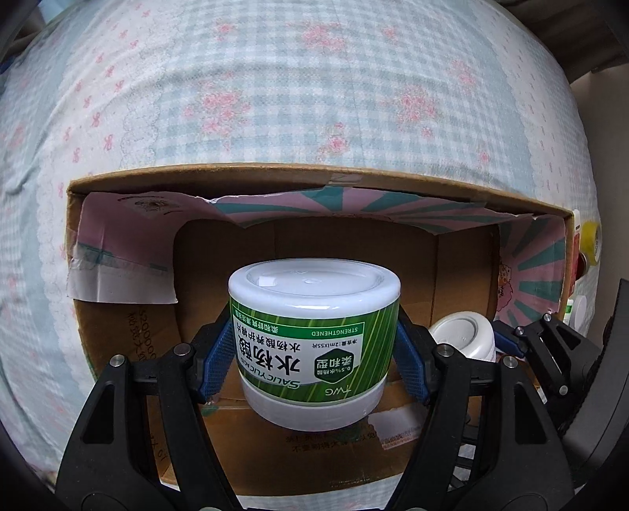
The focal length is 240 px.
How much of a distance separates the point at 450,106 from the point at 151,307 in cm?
29.9

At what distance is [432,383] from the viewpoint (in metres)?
0.06

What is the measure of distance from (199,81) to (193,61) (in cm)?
2.8

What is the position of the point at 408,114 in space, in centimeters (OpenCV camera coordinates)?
(8.2, -11.1, 18.1)

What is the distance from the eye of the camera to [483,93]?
196 mm

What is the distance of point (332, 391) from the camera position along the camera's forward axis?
7.1 centimetres

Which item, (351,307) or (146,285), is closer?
(351,307)

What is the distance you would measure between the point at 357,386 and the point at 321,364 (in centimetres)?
1.9

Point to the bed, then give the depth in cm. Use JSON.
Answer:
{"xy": [315, 98], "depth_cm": 16.8}

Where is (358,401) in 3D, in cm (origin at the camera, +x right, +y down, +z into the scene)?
(1.7, 6.0, 7.6)

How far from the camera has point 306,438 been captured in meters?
0.12

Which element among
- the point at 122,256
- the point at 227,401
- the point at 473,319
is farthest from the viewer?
the point at 227,401

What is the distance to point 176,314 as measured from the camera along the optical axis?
0.15 m

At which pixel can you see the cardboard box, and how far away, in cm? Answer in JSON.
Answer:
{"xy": [275, 183], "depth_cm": 7.8}

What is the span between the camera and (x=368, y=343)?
7.1cm

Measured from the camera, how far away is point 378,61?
0.572ft

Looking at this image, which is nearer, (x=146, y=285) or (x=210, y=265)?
(x=146, y=285)

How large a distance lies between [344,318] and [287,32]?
235 mm

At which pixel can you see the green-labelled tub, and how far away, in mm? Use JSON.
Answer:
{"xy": [315, 338], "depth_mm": 66}

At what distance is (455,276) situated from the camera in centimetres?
19.5
